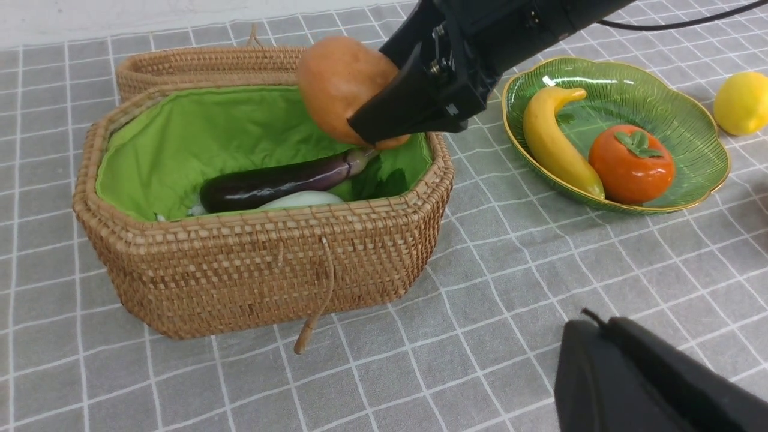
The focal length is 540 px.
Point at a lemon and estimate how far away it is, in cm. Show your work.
Position in the image: (741, 102)
Edges: (740, 72), (740, 135)
Size in the image = 135 - 72 = 63 px
Actual size: about 7.9 cm
Depth = focal length * actual size / size in the image = 540 * 7.9 / 63 = 67.7 cm
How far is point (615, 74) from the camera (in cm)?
70.4
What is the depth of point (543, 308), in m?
0.51
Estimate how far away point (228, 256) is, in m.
0.37
